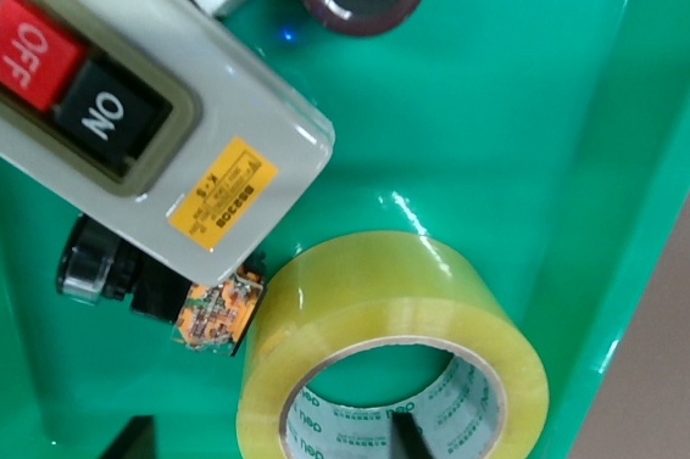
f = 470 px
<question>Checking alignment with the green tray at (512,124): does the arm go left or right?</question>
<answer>Hmm, right.</answer>
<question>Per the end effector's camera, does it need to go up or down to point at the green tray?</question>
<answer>In the picture, up.</answer>
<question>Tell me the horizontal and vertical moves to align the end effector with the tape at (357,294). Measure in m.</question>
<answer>Go 0.028 m to the right and 0.049 m up.</answer>
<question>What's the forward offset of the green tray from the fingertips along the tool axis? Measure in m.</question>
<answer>About 0.010 m.</answer>
